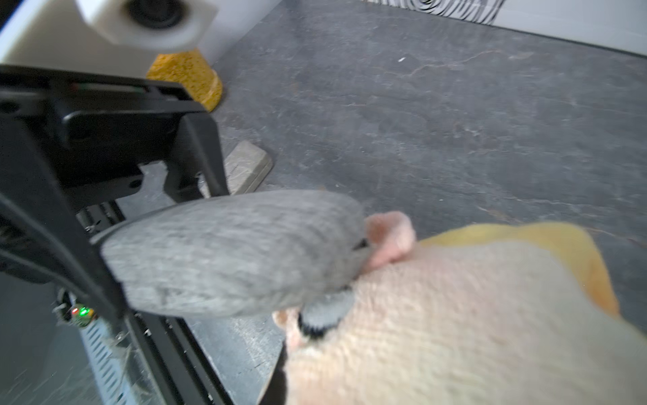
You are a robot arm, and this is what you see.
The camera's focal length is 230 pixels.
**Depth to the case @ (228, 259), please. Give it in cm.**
Approx. 5.0 cm.

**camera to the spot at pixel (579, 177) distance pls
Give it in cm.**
Approx. 28.8 cm.

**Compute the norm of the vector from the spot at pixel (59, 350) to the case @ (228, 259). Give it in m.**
Approx. 0.540 m.

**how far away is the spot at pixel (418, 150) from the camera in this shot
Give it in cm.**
Approx. 35.6 cm.

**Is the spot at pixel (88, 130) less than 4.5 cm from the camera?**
No.

